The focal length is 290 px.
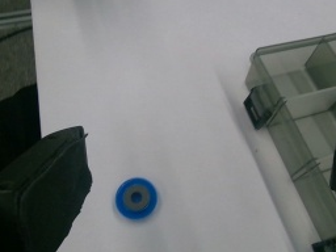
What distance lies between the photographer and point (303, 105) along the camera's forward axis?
21.7cm

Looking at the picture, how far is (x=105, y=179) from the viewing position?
21.4cm

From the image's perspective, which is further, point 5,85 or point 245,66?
point 5,85

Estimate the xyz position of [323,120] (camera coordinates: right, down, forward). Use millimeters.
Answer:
(135, -5, 239)

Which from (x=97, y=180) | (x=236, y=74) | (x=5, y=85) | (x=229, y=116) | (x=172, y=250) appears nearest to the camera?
(x=172, y=250)

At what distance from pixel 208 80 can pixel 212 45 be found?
0.043 meters

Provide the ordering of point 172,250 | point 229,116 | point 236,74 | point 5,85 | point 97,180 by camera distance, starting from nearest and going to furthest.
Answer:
point 172,250, point 97,180, point 229,116, point 236,74, point 5,85

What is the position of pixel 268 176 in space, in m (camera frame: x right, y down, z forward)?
(0.078, 0.039, 0.217)

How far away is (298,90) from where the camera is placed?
0.827ft

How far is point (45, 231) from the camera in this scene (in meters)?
0.071

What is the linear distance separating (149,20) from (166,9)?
24 millimetres

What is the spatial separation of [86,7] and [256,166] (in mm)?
228

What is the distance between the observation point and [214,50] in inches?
10.74

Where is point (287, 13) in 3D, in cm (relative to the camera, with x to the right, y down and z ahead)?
(12.9, -12.2, 29.9)

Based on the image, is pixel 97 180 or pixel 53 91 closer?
pixel 97 180

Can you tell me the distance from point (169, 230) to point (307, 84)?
0.178m

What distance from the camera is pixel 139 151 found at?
22.4cm

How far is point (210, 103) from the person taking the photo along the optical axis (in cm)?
24.6

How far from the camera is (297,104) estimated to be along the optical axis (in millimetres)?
210

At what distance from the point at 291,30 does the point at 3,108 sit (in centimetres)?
34.8

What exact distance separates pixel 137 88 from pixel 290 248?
0.563 feet

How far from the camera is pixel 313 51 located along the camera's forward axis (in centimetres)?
24.1

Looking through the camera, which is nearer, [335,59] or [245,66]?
[335,59]
